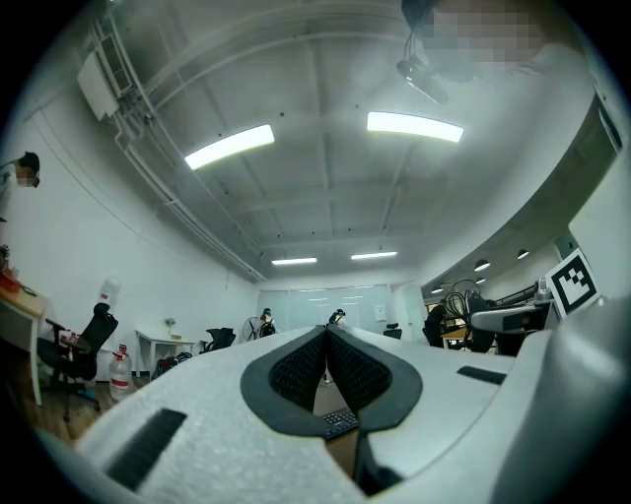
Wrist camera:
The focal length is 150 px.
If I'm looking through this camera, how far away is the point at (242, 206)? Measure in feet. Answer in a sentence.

As far as I can tell, the point at (242, 206) is 10.3 feet from the camera.

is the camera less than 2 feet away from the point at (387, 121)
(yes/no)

No

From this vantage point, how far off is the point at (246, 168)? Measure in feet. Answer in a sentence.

Measured from the camera, the point at (246, 168) is 7.8 feet away.

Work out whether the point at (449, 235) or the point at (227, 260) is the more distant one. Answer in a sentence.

Checking the point at (449, 235) against the point at (227, 260), the farther from the camera turns out to be the point at (227, 260).

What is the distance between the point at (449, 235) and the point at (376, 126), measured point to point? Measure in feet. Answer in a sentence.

The straight-line distance between the point at (449, 235) and the point at (376, 126) is 10.9 feet.

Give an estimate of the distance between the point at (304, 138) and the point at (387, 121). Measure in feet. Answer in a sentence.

The estimated distance from the point at (387, 121) to the point at (304, 138) is 4.6 feet.

